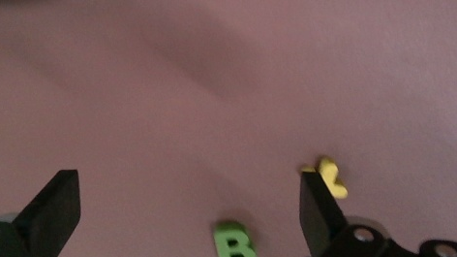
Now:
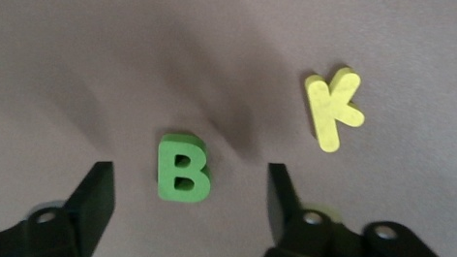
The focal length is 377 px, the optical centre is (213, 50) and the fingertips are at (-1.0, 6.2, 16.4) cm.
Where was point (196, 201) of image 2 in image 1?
out of view
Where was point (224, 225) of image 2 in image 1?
out of view
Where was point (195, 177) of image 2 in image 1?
[244, 251]
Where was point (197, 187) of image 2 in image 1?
out of view
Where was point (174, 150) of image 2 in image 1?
[225, 236]
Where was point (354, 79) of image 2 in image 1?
[334, 169]
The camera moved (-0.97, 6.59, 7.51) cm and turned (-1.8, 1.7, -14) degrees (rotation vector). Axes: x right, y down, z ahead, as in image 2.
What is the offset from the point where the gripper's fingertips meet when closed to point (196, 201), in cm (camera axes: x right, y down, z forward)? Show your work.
In image 1: out of view, so can't triangulate
Estimated depth ≈ 17.6 cm
Right of the camera = (x - centre x) * depth / focal length = (196 - 213) * 17.6 / 377 = -0.8 cm
Down from the camera = (y - centre y) * depth / focal length = (201 - 50) * 17.6 / 377 = 7.0 cm
From the fingertips = (right, down, depth) - fingertips = (-0.8, 7.0, 17.6) - (-1.0, 6.2, 16.4) = (0.2, 0.8, 1.2) cm
Would the fingertips close on that exact spot? maybe
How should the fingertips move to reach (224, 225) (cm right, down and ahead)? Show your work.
In image 1: out of view, so can't triangulate
Estimated depth ≈ 18.5 cm
Right of the camera = (x - centre x) * depth / focal length = (224 - 213) * 18.5 / 377 = 0.5 cm
Down from the camera = (y - centre y) * depth / focal length = (225 - 50) * 18.5 / 377 = 8.6 cm
From the fingertips = (right, down, depth) - fingertips = (0.5, 8.6, 18.5) - (-1.0, 6.2, 16.4) = (1.5, 2.4, 2.1) cm
Would the fingertips close on that exact spot? no
